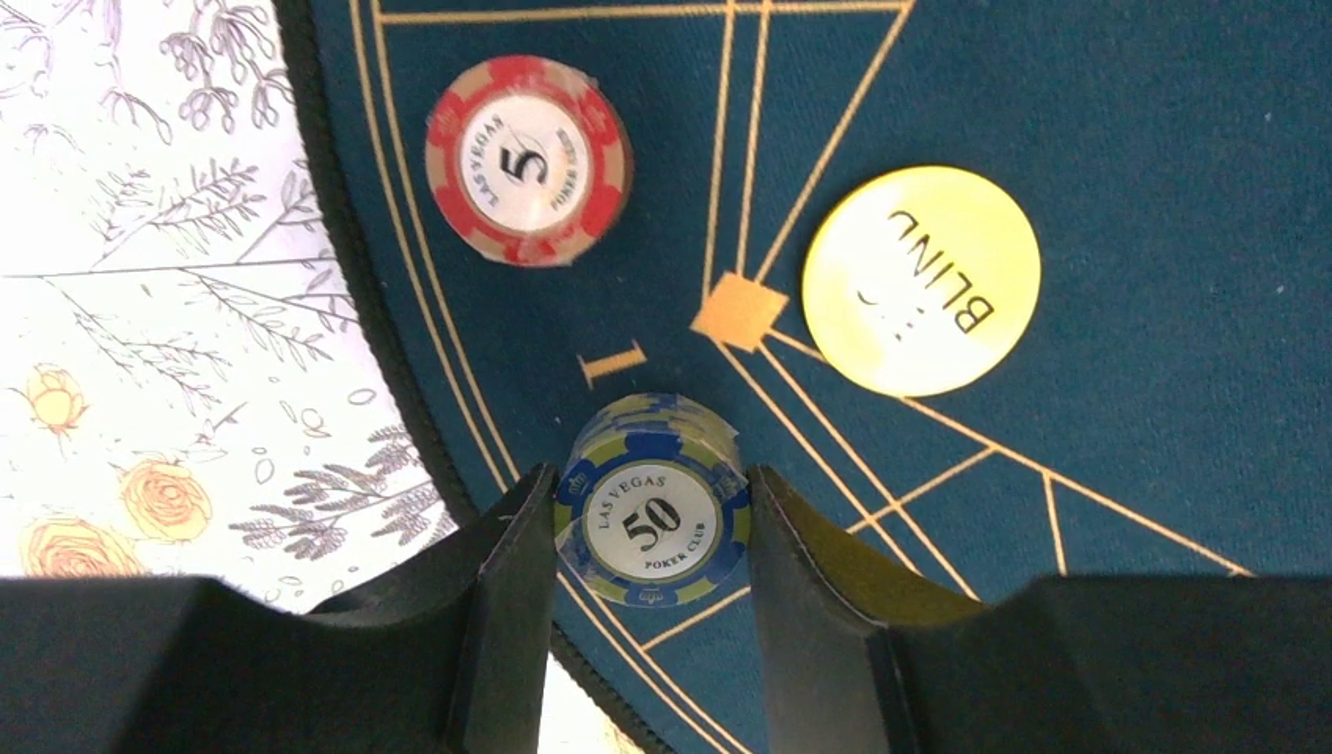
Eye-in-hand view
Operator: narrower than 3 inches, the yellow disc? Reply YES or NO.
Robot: YES
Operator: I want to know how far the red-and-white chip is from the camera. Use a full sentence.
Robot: The distance between the lens and the red-and-white chip is 5.2 inches.
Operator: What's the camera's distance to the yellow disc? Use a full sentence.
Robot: The distance between the camera and the yellow disc comes out to 5.7 inches.
